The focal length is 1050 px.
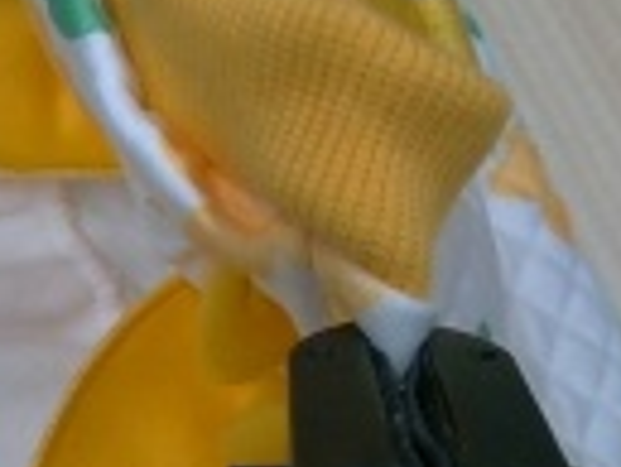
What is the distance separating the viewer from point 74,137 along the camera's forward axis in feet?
0.72

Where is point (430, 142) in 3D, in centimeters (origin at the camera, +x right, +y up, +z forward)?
(1.0, 0.8, 9.0)

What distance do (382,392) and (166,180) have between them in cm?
2.9

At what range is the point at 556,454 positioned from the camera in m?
0.08

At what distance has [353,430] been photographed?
0.08 m

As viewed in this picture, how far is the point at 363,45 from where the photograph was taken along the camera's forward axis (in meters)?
0.09

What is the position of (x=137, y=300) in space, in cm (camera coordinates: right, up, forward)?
(-3.5, -1.4, 21.3)

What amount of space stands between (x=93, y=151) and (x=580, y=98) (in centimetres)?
11.3

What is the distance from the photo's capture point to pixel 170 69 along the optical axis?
0.10 meters

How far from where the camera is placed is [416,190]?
3.57 inches

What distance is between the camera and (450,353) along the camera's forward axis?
0.09 meters

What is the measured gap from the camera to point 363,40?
0.09m

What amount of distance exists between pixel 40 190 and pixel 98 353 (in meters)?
0.04

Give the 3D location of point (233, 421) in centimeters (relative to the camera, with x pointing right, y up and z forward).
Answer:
(-1.5, -3.6, 19.7)

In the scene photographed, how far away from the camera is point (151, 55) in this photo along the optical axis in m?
0.10
